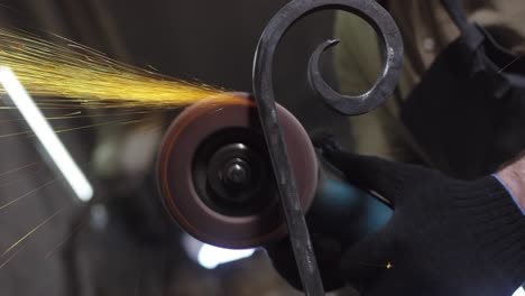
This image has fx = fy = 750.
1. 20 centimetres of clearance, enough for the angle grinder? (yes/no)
yes
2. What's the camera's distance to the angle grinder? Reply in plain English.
Along the camera's viewing axis, the angle grinder is 58.2 centimetres out.
